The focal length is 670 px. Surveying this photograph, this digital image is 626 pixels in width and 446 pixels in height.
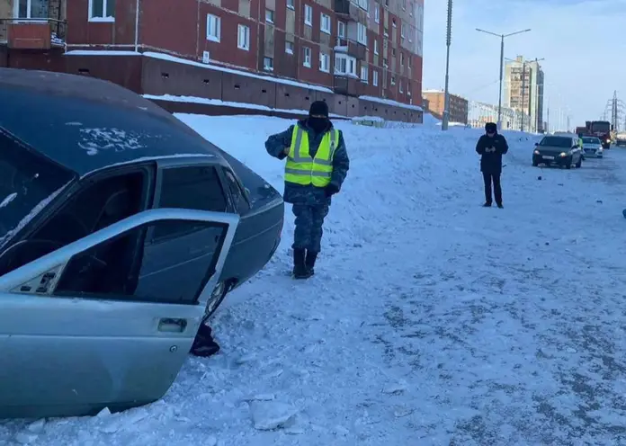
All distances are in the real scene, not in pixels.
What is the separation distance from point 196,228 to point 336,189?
3251 mm

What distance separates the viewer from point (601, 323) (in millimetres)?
5406

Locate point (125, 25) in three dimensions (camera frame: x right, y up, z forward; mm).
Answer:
(-6964, 7331, 24719)

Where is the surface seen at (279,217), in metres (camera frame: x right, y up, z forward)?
(-0.28, 0.05, 5.51)

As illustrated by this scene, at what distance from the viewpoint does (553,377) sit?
4266mm

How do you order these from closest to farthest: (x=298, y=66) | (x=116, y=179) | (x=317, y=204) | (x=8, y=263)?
1. (x=8, y=263)
2. (x=116, y=179)
3. (x=317, y=204)
4. (x=298, y=66)

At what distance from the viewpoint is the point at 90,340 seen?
301cm

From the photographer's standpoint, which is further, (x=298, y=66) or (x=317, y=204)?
(x=298, y=66)

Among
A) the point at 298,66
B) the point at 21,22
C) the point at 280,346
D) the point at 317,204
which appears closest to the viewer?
the point at 280,346

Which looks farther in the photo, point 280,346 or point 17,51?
point 17,51

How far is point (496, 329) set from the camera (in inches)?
206

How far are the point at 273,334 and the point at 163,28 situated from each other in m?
23.1

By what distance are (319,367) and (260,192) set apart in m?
1.63

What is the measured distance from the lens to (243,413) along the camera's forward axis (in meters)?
3.66

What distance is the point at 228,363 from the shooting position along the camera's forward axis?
4.36 metres

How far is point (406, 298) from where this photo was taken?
6.23 meters

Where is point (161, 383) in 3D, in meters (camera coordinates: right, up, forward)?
(-0.79, -0.83, 3.45)

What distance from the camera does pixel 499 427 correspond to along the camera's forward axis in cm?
358

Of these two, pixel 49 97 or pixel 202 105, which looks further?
pixel 202 105

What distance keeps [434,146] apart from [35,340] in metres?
21.6

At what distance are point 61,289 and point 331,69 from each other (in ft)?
132

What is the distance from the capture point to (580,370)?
4.39 m

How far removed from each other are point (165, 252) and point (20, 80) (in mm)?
1432
